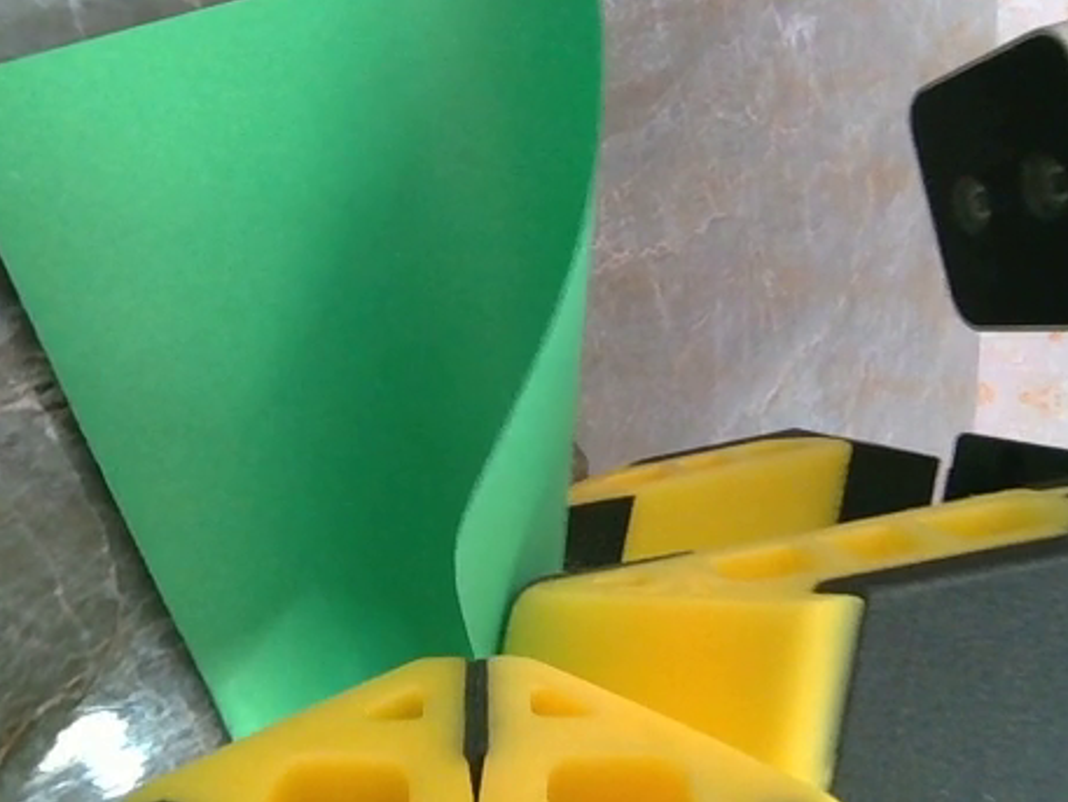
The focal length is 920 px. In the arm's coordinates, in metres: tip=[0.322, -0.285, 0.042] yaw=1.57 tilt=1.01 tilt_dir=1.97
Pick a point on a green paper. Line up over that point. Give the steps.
Green paper: pixel (288, 319)
Where the gripper would land: (292, 645)
Error right in the picture ~ 0.001 m
Error up in the picture ~ 0.038 m
Picture right, in the arm's axes = (cos(yaw), sin(yaw)) = (cos(1.57), sin(1.57)) = (0.001, 1.000)
Picture up, in the arm's axes = (-sin(yaw), cos(yaw)) = (-1.000, 0.001)
Move = error right * picture right + error up * picture up = 0.001 * (0.001, 1.000) + 0.038 * (-1.000, 0.001) = (-0.038, 0.001) m
New position = tip + move = (0.322, -0.285) + (-0.038, 0.001) = (0.284, -0.284) m
Distance to move = sqrt((-0.038)**2 + 0.001**2) = 0.038 m
Lined up before moving (within 0.02 m)? 0.038 >= 0.02, so no
